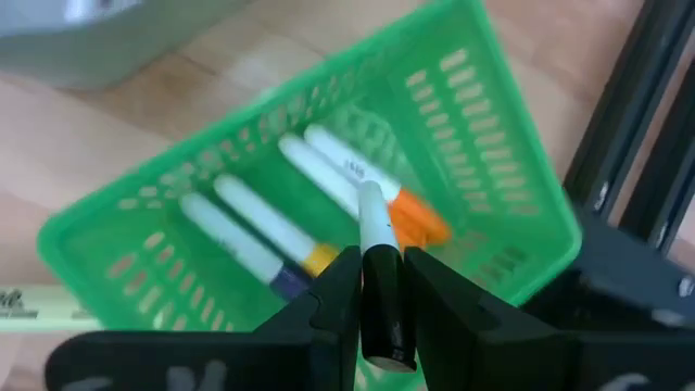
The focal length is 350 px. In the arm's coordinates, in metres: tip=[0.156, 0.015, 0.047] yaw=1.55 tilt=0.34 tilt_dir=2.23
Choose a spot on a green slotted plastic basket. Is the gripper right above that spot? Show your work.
Green slotted plastic basket: pixel (477, 129)
Where the gripper would land: (383, 256)
Gap right in the image ≈ 0.053 m
Gap up in the image ≈ 0.040 m
Image right, in the arm's axes = (cos(yaw), sin(yaw)) = (cos(1.55), sin(1.55)) = (0.021, 1.000)
Image up, in the arm's axes = (-sin(yaw), cos(yaw)) = (-1.000, 0.021)
Move = gap right × image right + gap up × image up = 0.053 × (0.021, 1.000) + 0.040 × (-1.000, 0.021) = (-0.039, 0.054) m
Goal = tip + move = (0.156, 0.015) + (-0.039, 0.054) = (0.117, 0.069) m
Distance to move = √((-0.039)² + 0.054²) = 0.067 m
Lined up (within 0.02 m)? 0.067 ≥ 0.02, so no
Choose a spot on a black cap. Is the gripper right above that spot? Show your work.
Black cap: pixel (378, 270)
Where the gripper would land: (383, 256)
Gap right in the image ≈ -0.007 m
Gap up in the image ≈ 0.001 m
Image right, in the arm's axes = (cos(yaw), sin(yaw)) = (cos(1.55), sin(1.55)) = (0.021, 1.000)
Image up, in the arm's axes = (-sin(yaw), cos(yaw)) = (-1.000, 0.021)
Move = gap right × image right + gap up × image up = -0.007 × (0.021, 1.000) + 0.001 × (-1.000, 0.021) = (-0.001, -0.007) m
Goal = tip + move = (0.156, 0.015) + (-0.001, -0.007) = (0.155, 0.008) m
Distance to move = √((-0.001)² + (-0.007)²) = 0.007 m
Lined up (within 0.02 m)? 0.007 < 0.02, so yes
